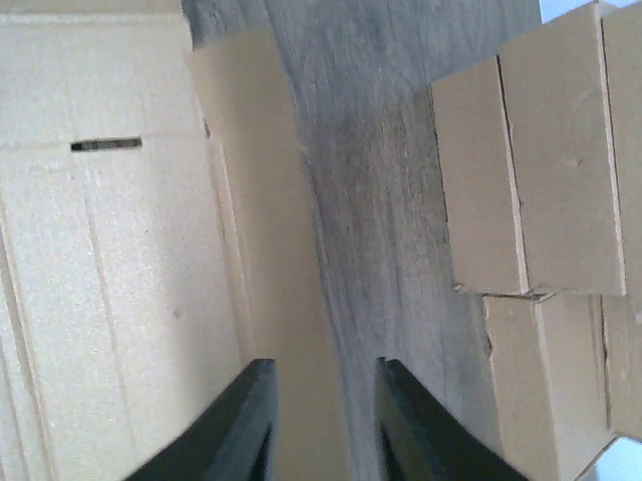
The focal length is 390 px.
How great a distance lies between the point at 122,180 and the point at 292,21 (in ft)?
0.499

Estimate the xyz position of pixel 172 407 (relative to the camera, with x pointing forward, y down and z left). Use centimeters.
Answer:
(20.4, 8.8, 7.7)

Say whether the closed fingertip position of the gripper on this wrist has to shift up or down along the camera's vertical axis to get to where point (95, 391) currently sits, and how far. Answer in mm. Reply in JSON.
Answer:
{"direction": "down", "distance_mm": 38}

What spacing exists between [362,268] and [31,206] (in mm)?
197

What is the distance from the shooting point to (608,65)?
0.230 metres

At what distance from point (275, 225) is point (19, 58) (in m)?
0.146

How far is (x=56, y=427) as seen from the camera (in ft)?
0.575

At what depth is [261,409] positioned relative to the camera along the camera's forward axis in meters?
0.085

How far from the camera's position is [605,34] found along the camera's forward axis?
0.749 feet

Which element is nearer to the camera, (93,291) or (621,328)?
(93,291)

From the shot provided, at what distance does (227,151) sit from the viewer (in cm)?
22.7

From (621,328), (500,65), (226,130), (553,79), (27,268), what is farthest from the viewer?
(621,328)

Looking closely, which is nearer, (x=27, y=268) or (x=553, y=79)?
(x=27, y=268)

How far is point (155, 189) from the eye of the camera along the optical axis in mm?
203

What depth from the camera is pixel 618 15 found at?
0.730 feet

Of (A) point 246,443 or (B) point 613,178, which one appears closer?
(A) point 246,443

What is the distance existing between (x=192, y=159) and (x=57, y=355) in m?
0.115

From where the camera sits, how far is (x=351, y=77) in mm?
283

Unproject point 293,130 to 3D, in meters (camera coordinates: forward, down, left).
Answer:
(0.253, -0.071, 0.017)

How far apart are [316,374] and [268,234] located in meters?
0.098

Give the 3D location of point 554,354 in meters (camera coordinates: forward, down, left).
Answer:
(0.337, 0.099, -0.204)

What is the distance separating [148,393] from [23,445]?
52mm

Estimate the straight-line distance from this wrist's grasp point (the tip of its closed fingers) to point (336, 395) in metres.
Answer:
0.186

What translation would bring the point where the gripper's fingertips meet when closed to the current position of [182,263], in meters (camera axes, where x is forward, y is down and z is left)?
(0.115, -0.022, 0.075)

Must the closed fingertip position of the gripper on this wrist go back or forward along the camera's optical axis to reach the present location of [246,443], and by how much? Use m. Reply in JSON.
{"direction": "back", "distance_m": 0.022}

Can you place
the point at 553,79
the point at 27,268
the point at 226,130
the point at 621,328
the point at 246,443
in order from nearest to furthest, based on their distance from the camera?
the point at 246,443, the point at 27,268, the point at 226,130, the point at 553,79, the point at 621,328

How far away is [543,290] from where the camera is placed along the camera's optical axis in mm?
286
